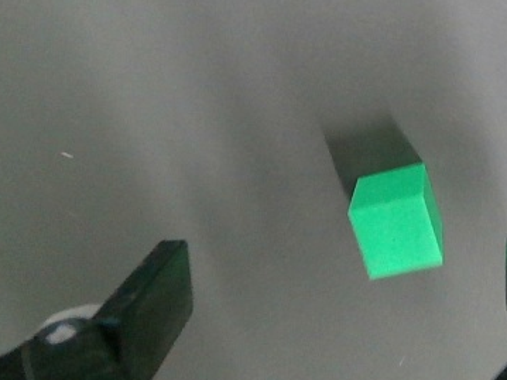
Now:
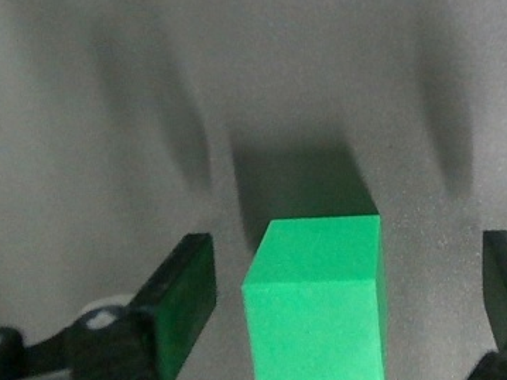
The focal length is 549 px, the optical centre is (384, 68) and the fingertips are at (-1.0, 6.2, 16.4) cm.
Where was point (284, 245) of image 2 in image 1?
[368, 188]
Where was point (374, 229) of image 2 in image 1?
[421, 170]
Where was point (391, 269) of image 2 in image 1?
[439, 194]
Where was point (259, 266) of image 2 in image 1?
[355, 201]
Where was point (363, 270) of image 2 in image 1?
[416, 191]
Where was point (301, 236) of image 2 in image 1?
[377, 182]
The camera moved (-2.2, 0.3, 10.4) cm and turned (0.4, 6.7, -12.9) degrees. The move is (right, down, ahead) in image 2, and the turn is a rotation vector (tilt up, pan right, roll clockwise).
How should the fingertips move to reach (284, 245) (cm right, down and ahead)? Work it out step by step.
In image 1: (368, 188)
Lens distortion: small
Corrected for the turn = (368, 188) rotated by (-0.4, -6.7, 12.9) degrees = (276, 180)
Parallax in y = 180 - 245 = -65 px
Pixels from centre = 180 - 68 = 112 px
Depth = (focal length * move down - pixels from centre * move ahead) / parallax = (549 * 0.3 - 112 * 10.4) / (-65) = (164.7 - 1164.8) / (-65) = -1000.1 / (-65) = 15.4 cm
Right of the camera = (x - centre x) * depth / focal length = (284 - 384) * 15.4 / 549 = -2.8 cm
Down from the camera = (y - centre y) * depth / focal length = (245 - 68) * 15.4 / 549 = 5.0 cm
From the fingertips = (right, down, depth) - fingertips = (-2.8, 5.0, 15.4) - (-1.0, 6.2, 16.4) = (-1.8, -1.2, -1.0) cm
Is that point where the fingertips would close? maybe
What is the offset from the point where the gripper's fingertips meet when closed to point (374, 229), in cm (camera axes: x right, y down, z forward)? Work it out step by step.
In image 1: (421, 170)
Lens distortion: small
Corrected for the turn = (421, 170) rotated by (-0.4, -6.7, 12.9) degrees = (333, 173)
Parallax in y = 173 - 229 = -56 px
Pixels from centre = 173 - 68 = 105 px
Depth = (focal length * move down - pixels from centre * move ahead) / parallax = (549 * 0.3 - 105 * 10.4) / (-56) = (164.7 - 1092) / (-56) = -927.3 / (-56) = 16.6 cm
Right of the camera = (x - centre x) * depth / focal length = (374 - 384) * 16.6 / 549 = -0.3 cm
Down from the camera = (y - centre y) * depth / focal length = (229 - 68) * 16.6 / 549 = 4.9 cm
From the fingertips = (right, down, depth) - fingertips = (-0.3, 4.9, 16.6) - (-1.0, 6.2, 16.4) = (0.7, -1.3, 0.2) cm
Is that point where the fingertips would close? maybe
